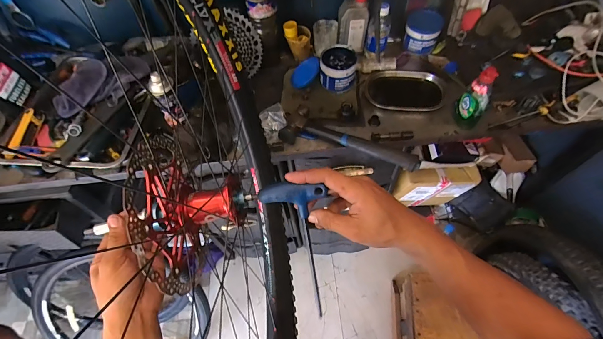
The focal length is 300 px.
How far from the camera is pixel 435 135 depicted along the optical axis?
0.768 meters

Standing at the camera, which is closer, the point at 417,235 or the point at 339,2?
the point at 417,235

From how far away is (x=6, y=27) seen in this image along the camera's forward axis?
77.7 cm

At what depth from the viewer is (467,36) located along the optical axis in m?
0.906

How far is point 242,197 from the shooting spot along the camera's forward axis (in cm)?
37.9

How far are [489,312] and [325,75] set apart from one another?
66.9 centimetres

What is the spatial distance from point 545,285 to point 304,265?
35.19 inches

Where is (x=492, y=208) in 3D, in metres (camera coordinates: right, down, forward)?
(0.743, 0.154, 1.170)

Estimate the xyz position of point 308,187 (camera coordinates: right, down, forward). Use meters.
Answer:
(0.009, 0.021, 0.361)

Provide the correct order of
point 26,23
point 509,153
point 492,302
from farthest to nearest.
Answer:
point 509,153
point 26,23
point 492,302

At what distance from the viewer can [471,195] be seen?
1.231 meters

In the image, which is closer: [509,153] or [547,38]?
[547,38]

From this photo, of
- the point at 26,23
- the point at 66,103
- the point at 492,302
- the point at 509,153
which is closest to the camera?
the point at 492,302

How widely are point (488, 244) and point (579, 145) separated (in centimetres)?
48.1

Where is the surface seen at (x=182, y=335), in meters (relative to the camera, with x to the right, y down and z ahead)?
(-0.528, 0.735, 1.328)

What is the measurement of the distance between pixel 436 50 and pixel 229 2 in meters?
0.643

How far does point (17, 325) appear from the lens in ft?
4.436

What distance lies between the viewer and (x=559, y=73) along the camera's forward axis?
754 mm

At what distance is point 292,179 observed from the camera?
359mm

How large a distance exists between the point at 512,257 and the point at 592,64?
2.065 feet

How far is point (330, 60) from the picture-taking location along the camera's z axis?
2.849ft

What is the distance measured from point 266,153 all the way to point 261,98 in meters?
0.242

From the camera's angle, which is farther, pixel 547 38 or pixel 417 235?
pixel 547 38
